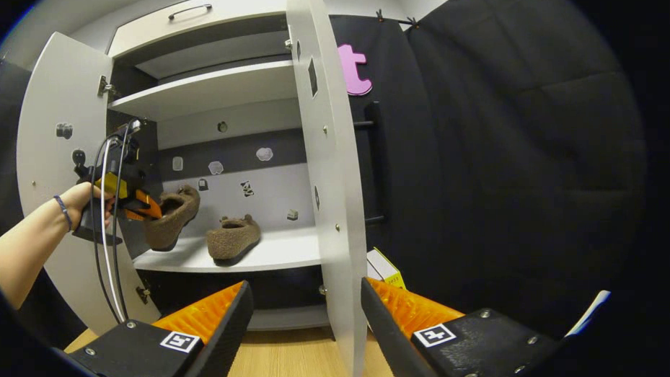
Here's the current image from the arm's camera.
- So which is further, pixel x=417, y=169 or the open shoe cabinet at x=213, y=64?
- Pixel x=417, y=169.
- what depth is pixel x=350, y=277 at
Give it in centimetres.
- ~20.5 cm.
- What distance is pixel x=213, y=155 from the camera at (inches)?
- ~26.3 in.
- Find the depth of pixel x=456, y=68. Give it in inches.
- ~33.1 in.
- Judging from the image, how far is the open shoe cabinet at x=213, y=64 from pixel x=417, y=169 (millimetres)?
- ~947 mm.
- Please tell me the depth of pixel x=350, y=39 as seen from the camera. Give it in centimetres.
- ~88.4 cm.
